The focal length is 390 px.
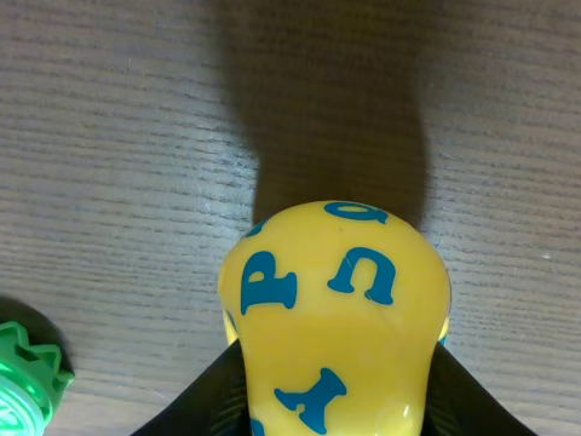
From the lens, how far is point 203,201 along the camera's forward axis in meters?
0.124

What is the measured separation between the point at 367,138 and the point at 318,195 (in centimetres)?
2.3

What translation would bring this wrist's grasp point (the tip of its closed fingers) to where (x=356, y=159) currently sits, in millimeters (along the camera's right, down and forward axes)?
(11, -51, 19)

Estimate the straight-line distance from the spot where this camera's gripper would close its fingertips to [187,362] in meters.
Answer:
0.087

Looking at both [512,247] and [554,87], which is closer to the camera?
[554,87]

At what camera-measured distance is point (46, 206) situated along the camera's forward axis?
5.09 inches

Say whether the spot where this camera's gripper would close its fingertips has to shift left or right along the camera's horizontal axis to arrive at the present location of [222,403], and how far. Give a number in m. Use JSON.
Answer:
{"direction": "left", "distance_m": 0.020}

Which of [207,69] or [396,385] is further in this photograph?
[207,69]

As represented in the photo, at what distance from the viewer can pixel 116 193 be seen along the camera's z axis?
12.5 centimetres

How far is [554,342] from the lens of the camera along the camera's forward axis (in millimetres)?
144

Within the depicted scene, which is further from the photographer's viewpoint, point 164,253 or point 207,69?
point 164,253

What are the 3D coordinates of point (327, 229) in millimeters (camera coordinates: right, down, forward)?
(8, 2, 81)

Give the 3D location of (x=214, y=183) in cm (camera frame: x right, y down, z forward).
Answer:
(-2.2, -1.0, 12.1)

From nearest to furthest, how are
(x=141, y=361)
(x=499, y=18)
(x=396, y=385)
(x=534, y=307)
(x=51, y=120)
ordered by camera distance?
1. (x=396, y=385)
2. (x=499, y=18)
3. (x=51, y=120)
4. (x=534, y=307)
5. (x=141, y=361)

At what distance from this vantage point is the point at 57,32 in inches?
4.09

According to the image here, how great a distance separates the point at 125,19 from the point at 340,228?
0.075m

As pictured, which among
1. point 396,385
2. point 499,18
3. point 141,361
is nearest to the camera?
point 396,385

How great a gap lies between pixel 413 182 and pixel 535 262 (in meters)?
0.055

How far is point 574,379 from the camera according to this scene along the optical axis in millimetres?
154

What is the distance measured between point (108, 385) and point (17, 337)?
1.58 inches

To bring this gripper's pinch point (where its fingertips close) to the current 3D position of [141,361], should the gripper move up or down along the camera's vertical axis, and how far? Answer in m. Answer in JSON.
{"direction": "down", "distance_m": 0.023}

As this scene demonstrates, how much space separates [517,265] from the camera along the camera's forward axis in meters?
0.128

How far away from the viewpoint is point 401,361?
0.227 feet

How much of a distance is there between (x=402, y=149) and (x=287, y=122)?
0.034 meters

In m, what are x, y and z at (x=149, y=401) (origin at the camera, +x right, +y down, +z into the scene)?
(-0.060, 0.079, 0.176)

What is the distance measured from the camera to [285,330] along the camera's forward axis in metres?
0.072

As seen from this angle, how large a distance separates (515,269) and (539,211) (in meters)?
0.023
